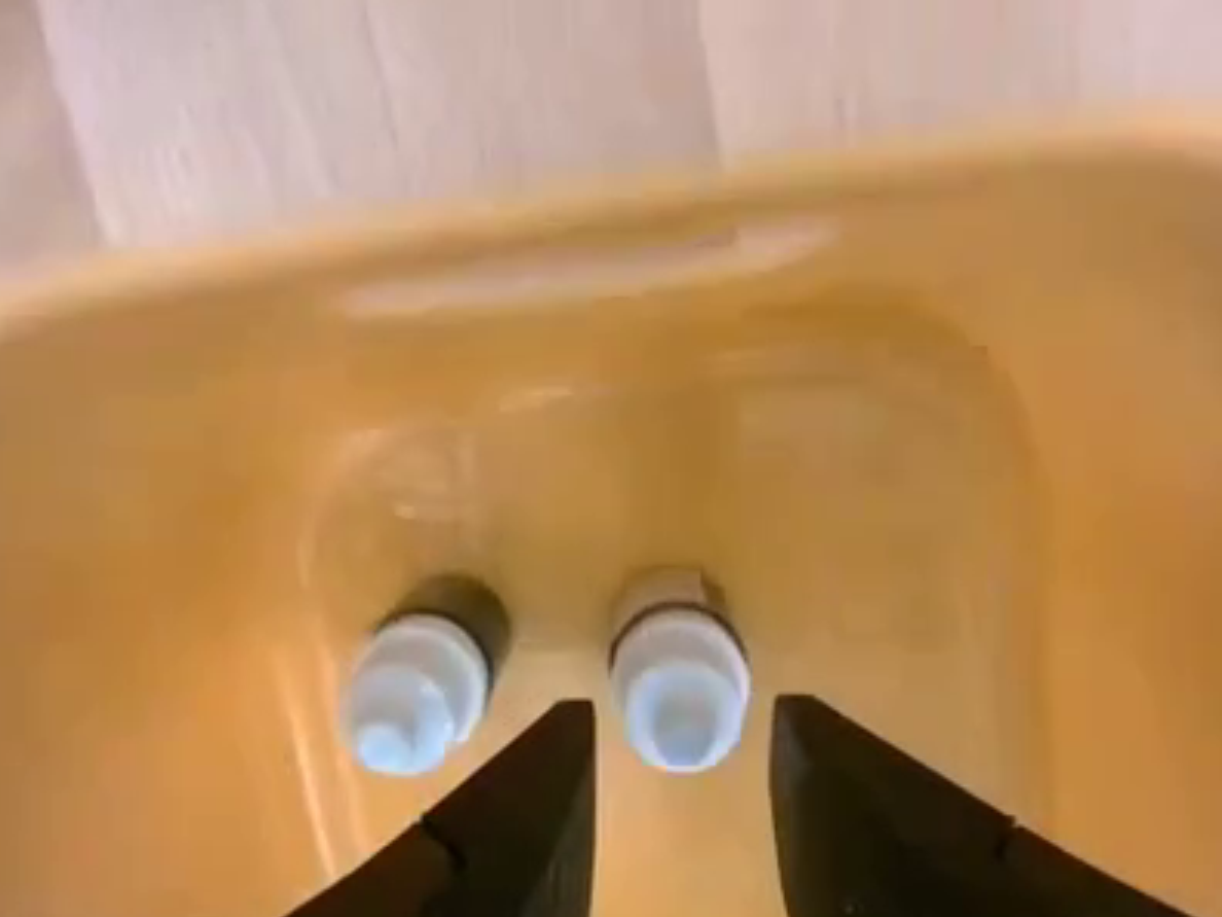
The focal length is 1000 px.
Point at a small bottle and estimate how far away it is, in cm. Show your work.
Position in the image: (430, 659)
Edge pixels: (361, 653), (486, 697)
Apparent size = √((486 − 361)² + (697 − 653)²) = 133 px
True size ≈ 1.7 cm
Depth = focal length × true size ÷ apparent size = 1000 × 1.7 ÷ 133 = 12.8 cm
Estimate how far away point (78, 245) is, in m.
0.149
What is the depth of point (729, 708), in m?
0.118
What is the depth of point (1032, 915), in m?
0.060
